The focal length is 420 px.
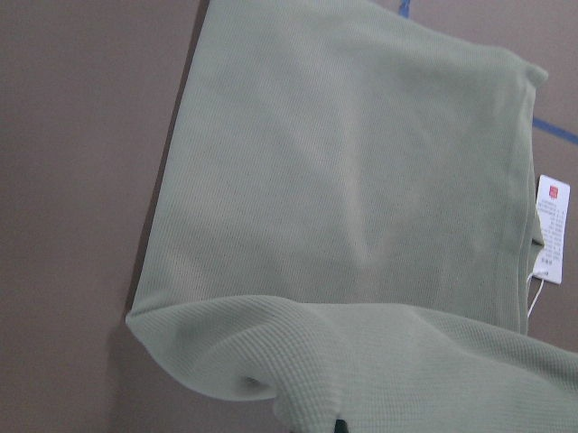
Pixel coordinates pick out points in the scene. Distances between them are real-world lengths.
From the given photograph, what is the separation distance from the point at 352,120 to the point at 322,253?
0.117 metres

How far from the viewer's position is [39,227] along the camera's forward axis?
10.79 inches

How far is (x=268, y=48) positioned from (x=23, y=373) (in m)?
0.287

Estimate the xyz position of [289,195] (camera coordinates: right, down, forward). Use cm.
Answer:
(0.0, -1.9, 33.2)

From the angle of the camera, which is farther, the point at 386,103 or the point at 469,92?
the point at 469,92

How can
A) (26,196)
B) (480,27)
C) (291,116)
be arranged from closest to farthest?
(26,196)
(291,116)
(480,27)

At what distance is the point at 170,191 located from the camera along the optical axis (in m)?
0.303

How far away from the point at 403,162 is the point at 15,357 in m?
0.320

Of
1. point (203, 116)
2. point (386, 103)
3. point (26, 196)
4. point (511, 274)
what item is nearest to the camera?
point (26, 196)

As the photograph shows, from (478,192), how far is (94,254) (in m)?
0.325

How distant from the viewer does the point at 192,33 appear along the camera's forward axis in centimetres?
32.0

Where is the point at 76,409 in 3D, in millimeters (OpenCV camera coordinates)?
(-136, 122, 267)

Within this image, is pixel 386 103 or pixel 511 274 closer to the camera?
pixel 386 103

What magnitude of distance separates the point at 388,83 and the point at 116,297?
0.280 m

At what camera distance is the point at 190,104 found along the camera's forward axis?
1.036 ft

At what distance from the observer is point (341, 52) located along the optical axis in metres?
0.358

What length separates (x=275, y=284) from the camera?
1.044ft

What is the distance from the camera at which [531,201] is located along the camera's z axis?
0.404 metres

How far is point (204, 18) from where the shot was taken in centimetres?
32.6

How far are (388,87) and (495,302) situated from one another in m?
0.214

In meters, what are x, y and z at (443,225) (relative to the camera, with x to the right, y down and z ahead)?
(0.137, 0.005, 0.373)

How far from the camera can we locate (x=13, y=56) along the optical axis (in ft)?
0.926

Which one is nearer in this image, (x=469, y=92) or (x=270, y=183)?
(x=270, y=183)
